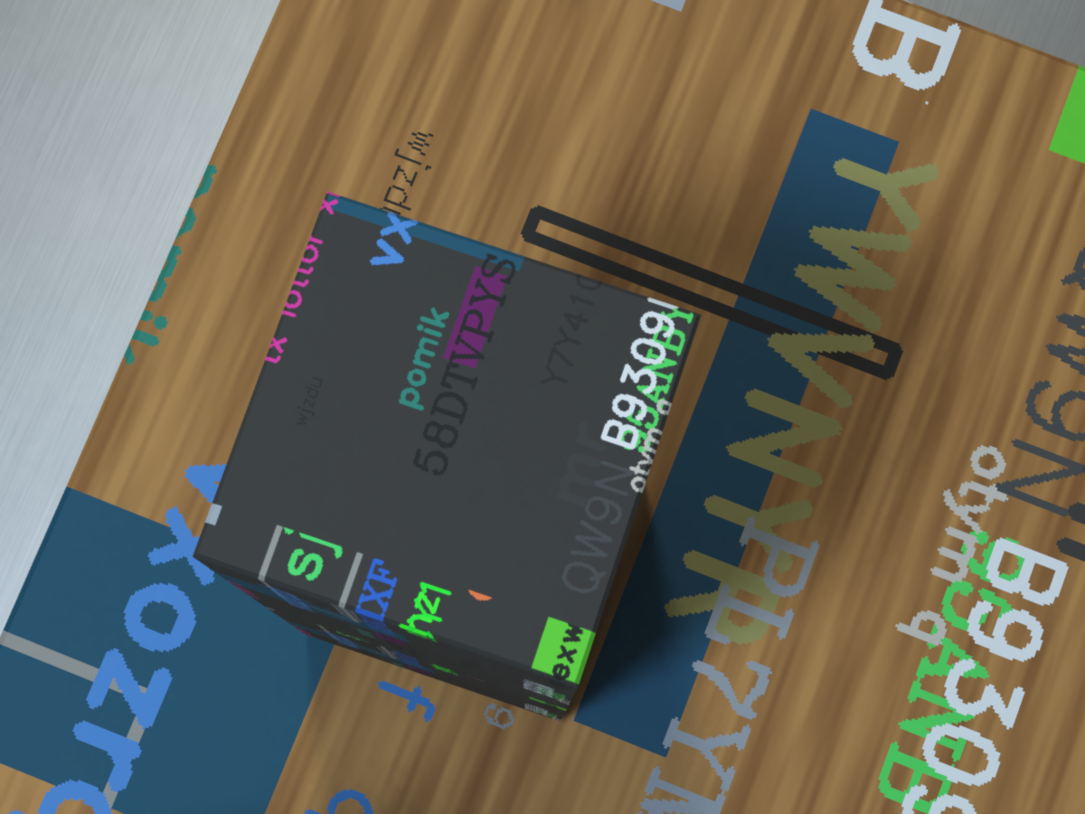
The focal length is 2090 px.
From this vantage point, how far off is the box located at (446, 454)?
Approximately 37.1 cm.
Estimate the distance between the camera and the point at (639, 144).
Approximately 58.3 cm.
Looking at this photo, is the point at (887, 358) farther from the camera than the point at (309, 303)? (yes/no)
Yes.
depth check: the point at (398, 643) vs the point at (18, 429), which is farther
The point at (18, 429).
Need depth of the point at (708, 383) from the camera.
Approximately 57.1 cm.
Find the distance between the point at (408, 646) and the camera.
Approximately 42.5 cm.
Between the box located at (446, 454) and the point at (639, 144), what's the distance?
Approximately 23.1 cm.
